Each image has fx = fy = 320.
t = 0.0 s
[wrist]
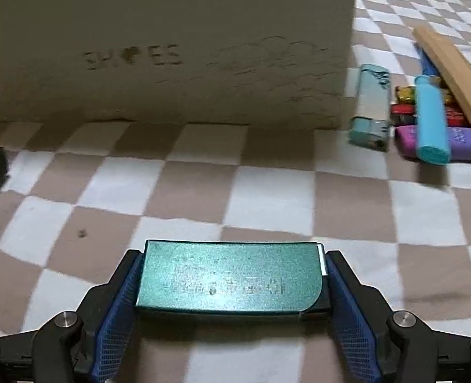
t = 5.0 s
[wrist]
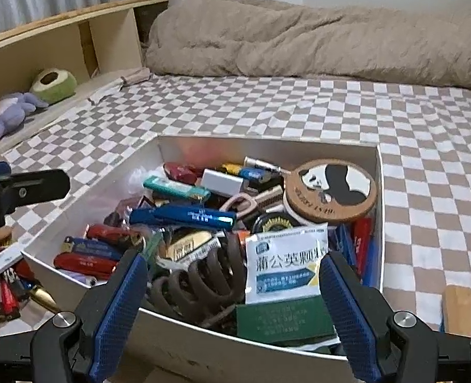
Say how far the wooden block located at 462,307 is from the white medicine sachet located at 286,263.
19.3cm
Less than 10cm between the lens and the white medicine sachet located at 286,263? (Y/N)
N.
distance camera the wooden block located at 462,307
23.9cm or so.
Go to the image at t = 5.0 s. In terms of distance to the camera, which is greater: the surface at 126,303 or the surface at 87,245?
The surface at 87,245 is the more distant one.
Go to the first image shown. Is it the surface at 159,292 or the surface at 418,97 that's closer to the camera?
Closer: the surface at 159,292
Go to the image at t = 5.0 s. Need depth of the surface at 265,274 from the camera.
Its depth is about 23.0cm.
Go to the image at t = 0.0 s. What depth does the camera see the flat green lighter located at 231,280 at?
Approximately 10.5cm.
